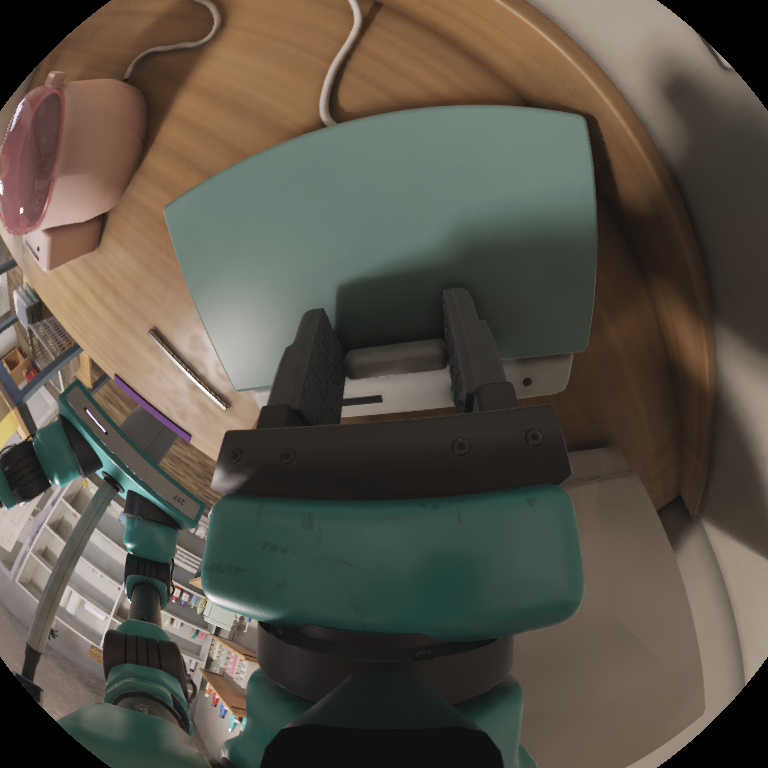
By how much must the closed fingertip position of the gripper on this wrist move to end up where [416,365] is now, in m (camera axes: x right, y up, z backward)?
(0.012, -0.016, -0.002)

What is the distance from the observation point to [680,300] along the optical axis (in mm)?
119

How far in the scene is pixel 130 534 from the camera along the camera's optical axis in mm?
431

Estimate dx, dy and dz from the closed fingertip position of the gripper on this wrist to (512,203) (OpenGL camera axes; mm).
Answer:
(52, 52, 33)

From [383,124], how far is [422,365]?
0.362 ft

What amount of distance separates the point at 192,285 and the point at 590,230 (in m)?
0.207

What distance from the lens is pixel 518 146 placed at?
0.080 m

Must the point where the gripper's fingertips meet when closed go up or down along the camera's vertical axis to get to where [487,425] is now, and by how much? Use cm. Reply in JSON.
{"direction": "down", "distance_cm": 3.5}

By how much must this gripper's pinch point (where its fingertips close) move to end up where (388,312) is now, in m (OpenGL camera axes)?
(-0.001, 0.009, -0.002)

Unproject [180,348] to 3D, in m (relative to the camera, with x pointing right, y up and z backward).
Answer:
(-0.207, 0.036, -0.236)

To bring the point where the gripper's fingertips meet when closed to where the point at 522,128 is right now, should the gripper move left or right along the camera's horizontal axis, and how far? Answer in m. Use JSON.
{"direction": "right", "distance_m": 0.055}

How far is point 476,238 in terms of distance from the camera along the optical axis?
0.351 feet

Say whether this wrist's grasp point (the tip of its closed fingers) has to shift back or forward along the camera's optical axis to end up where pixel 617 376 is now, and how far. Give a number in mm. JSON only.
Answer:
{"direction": "forward", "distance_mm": 84}

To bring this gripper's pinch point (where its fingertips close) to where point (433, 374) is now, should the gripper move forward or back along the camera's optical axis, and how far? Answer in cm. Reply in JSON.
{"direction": "forward", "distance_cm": 3.2}

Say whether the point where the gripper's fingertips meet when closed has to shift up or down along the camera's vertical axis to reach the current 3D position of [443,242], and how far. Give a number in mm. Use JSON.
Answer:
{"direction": "up", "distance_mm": 36}

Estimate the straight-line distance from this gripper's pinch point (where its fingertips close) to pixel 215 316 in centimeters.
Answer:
9.9

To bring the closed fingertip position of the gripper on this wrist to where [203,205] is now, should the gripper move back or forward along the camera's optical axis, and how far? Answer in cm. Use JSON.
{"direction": "back", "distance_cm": 2.7}

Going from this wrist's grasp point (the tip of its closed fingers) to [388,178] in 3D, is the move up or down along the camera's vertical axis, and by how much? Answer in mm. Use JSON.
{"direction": "up", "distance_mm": 59}

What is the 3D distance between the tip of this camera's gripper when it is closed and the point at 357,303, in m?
0.020
